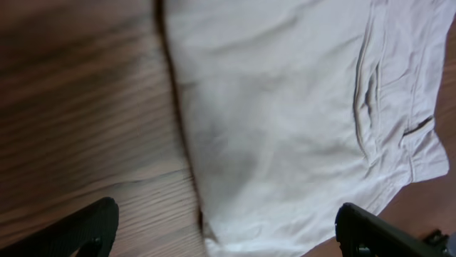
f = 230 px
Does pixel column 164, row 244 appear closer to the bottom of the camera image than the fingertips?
yes
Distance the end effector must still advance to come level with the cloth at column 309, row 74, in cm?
about 9.7cm
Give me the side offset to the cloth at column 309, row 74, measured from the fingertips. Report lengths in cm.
5.9cm right
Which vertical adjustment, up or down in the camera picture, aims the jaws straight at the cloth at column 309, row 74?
up
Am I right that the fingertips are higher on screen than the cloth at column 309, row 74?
no
